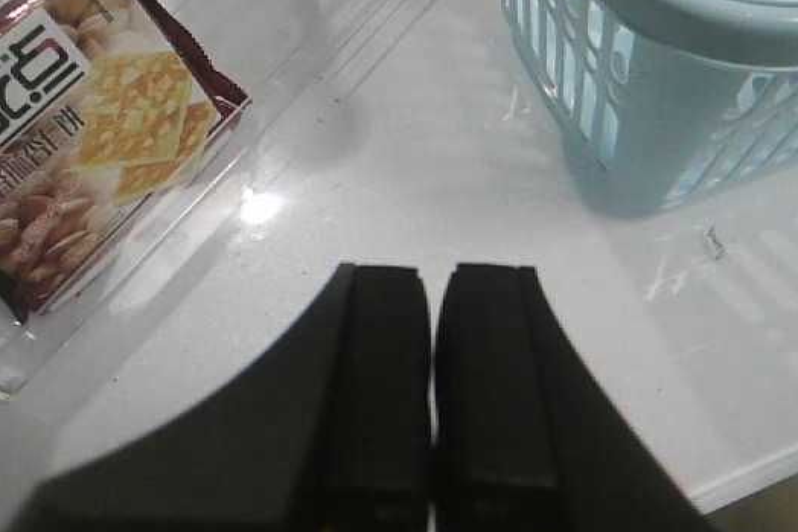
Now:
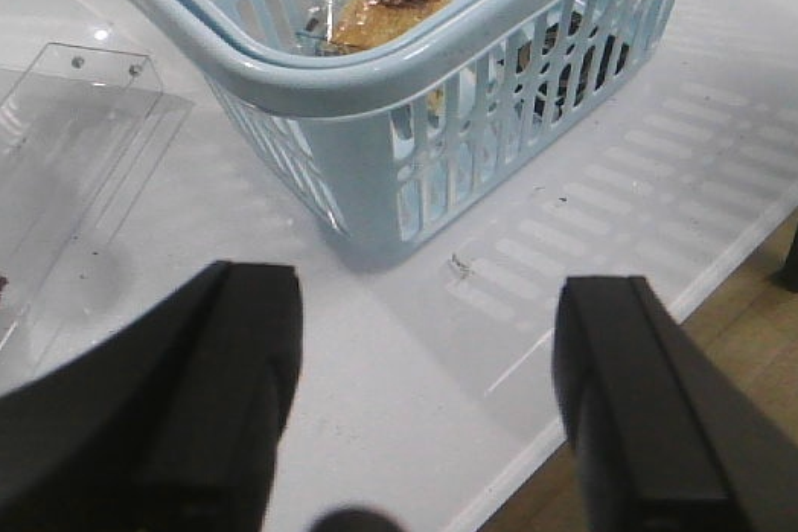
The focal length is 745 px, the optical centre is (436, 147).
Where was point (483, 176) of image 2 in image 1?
[781, 155]
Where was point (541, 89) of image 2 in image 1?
out of view
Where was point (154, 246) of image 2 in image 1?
[393, 112]
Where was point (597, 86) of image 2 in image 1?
out of view
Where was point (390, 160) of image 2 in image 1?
[717, 118]
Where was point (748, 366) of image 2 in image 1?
out of view
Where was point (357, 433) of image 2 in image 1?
hidden
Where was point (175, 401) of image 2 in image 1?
on the gripper
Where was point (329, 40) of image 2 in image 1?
out of view
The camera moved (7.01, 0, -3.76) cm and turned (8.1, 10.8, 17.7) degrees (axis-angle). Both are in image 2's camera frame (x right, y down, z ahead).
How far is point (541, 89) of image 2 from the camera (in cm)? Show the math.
Match in image 1: out of view, so can't triangulate
Depth by eye: about 41.9 cm
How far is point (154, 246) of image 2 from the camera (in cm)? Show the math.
Match in image 1: (393, 112)
Lens distortion: small
With the camera's turn undone = (393, 112) rotated by (-8.1, -10.8, -17.7) degrees = (258, 254)
Shift in x = 258 - 154 = 104 px
Pixels from centre = 258 - 436 = -178 px
Depth = (focal length * move right - pixels from centre * move ahead) / shift = (745 * 7.01 - (-178) * (-3.76)) / 104 = (5222.45 - 669.28) / 104 = 4553.17 / 104 = 43.8 cm
